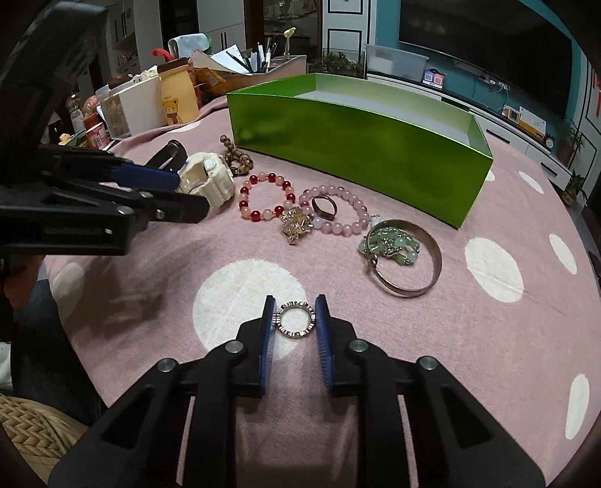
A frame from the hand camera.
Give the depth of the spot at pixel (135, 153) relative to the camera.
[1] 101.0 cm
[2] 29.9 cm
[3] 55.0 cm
2
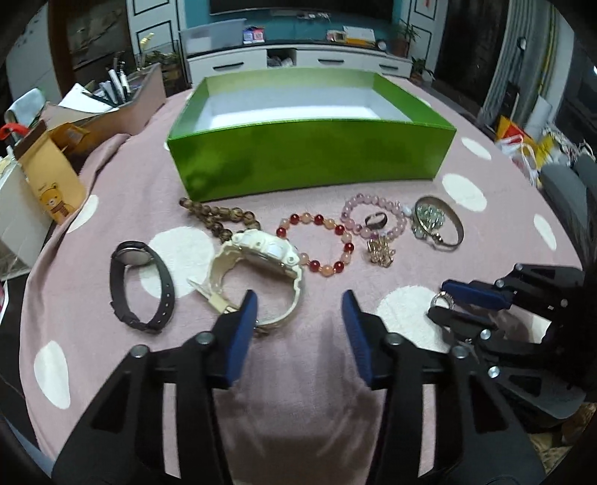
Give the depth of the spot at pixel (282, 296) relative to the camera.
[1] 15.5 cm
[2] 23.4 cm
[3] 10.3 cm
1
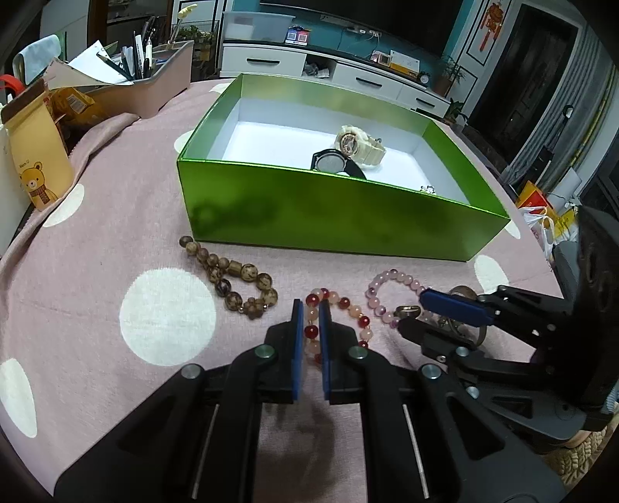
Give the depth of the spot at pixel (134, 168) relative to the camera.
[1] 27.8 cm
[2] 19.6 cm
2
